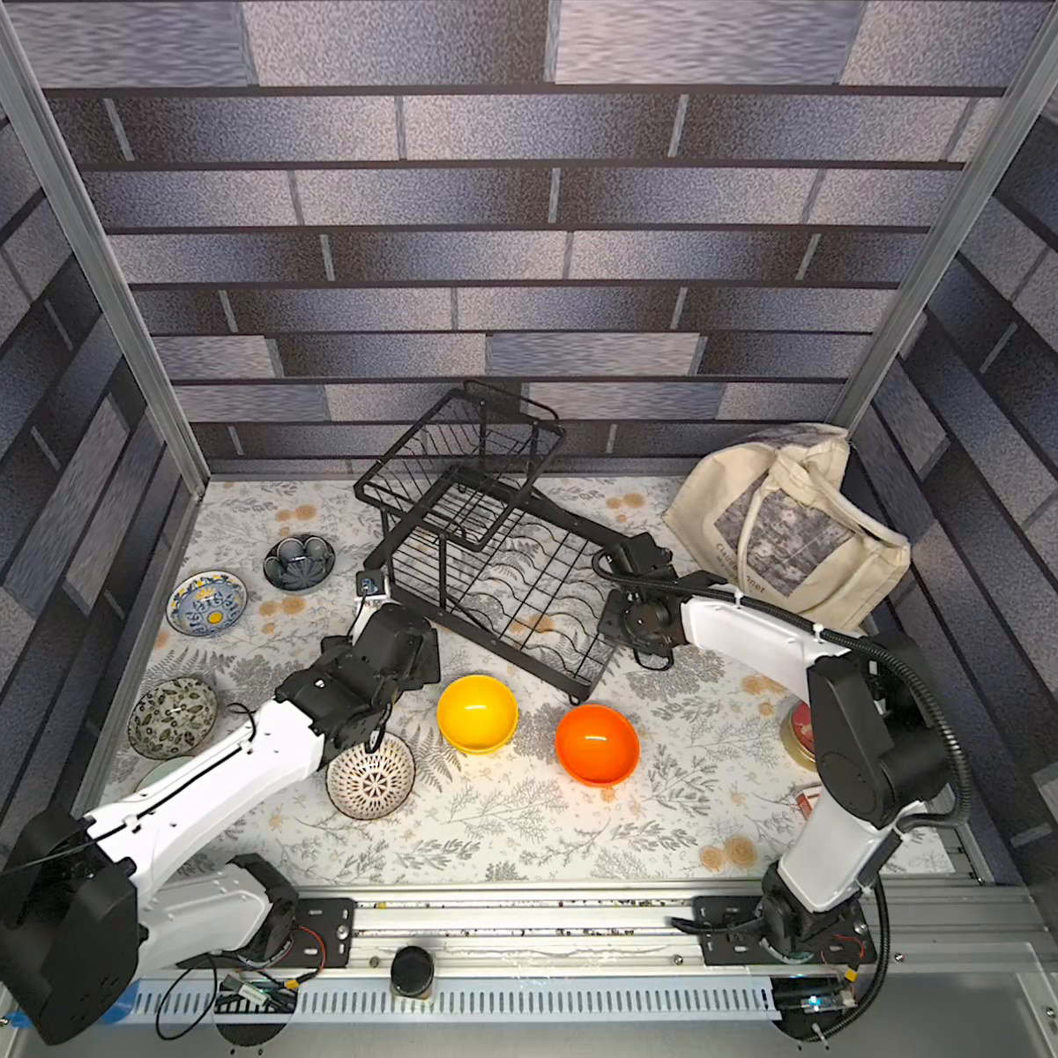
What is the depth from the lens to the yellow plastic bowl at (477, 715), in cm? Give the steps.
Actual size ≈ 11.5 cm
Edges: (436, 715), (518, 715)
Size in pixels = 518 - 436 = 82 px
Focal length ≈ 640 px
Depth = focal length · actual size / size in pixels = 640 · 11.5 / 82 = 89.8 cm
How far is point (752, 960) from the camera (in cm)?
73.6
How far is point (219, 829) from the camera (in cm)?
49.7
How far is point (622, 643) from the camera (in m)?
0.873
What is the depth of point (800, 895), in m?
0.642
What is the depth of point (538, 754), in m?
0.896
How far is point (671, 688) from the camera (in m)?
0.963
